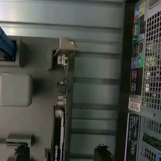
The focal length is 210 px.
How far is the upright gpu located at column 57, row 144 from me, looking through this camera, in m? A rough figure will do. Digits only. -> 0.24
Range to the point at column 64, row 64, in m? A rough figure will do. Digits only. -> 0.24
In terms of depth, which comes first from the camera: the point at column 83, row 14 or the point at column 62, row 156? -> point at column 62, row 156
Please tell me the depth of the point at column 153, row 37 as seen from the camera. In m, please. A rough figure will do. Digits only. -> 0.27
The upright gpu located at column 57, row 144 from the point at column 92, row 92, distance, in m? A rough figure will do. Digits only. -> 0.12
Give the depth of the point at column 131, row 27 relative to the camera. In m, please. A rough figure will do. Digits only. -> 0.32
